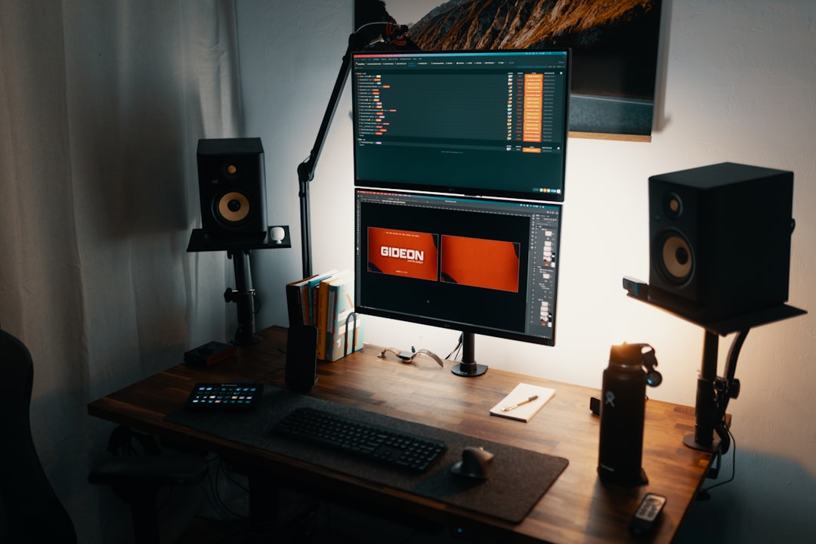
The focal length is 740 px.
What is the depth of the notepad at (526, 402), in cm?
180.9
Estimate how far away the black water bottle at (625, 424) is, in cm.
144.4
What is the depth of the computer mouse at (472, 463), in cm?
145.2
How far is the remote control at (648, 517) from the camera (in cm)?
132.7
